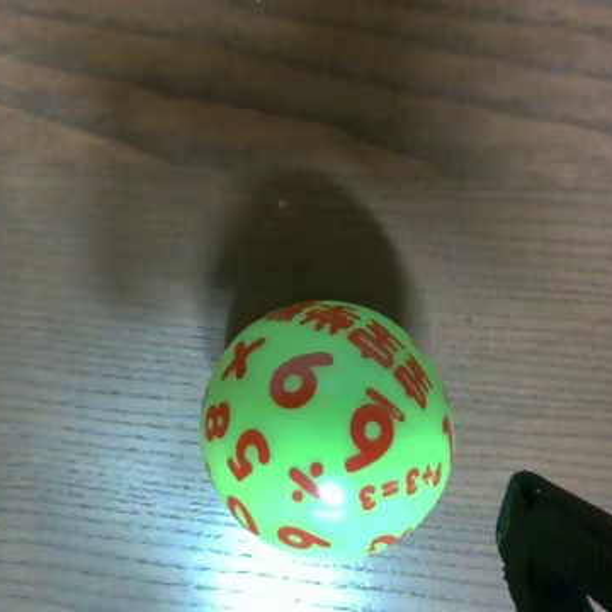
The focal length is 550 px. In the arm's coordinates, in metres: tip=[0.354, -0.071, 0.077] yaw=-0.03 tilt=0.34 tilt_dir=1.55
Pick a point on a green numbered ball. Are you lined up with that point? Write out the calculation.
Green numbered ball: pixel (328, 432)
Where the gripper would land: (226, 437)
Offset right in the picture ~ 0.022 m
Offset up in the picture ~ 0.005 m
Picture right, in the arm's axes = (cos(yaw), sin(yaw)) = (cos(-0.03), sin(-0.03)) = (1.000, -0.030)
Picture up, in the arm's axes = (-sin(yaw), cos(yaw)) = (0.030, 1.000)
Move = offset right * picture right + offset up * picture up = 0.022 * (1.000, -0.030) + 0.005 * (0.030, 1.000) = (0.022, 0.004) m
New position = tip + move = (0.354, -0.071) + (0.022, 0.004) = (0.376, -0.067) m
Distance to move = sqrt(0.022**2 + 0.004**2) = 0.022 m
Lined up (within 0.02 m)? 0.022 >= 0.02, so no
